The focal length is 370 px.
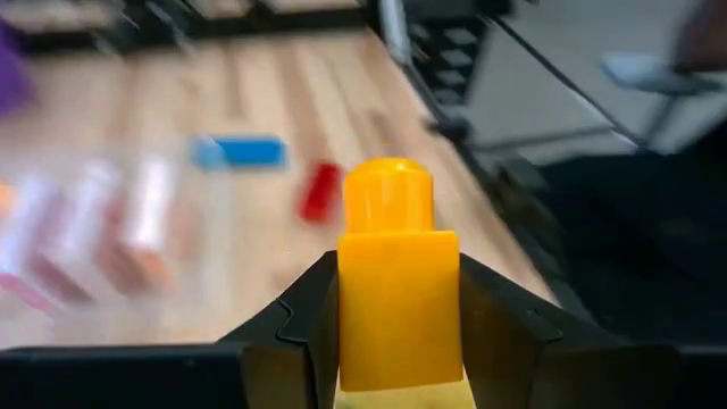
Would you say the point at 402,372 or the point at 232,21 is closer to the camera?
the point at 402,372

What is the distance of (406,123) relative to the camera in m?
0.472

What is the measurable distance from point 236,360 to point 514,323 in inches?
2.00

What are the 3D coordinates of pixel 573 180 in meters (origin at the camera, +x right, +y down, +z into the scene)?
(0.389, -0.052, 0.686)

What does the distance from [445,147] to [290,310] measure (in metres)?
0.402

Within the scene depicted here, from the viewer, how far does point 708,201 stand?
1.939 feet

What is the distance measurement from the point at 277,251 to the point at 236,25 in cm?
43.3

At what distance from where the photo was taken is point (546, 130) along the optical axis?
1.900 m

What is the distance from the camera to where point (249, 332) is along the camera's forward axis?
0.061 meters

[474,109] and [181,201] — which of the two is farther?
[474,109]

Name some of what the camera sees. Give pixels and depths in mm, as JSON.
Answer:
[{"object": "orange-yellow brick", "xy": [399, 278], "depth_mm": 90}]

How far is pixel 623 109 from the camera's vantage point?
81.09 inches

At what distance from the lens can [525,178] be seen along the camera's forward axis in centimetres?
33.7

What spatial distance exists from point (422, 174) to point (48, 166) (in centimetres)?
46.5

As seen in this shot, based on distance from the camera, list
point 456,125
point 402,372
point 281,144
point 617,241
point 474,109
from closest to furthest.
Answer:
point 402,372 < point 281,144 < point 456,125 < point 617,241 < point 474,109

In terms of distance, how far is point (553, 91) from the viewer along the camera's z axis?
2148mm

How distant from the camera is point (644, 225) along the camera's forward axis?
23.76 inches

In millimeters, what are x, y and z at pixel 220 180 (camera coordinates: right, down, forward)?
(-155, -30, 393)
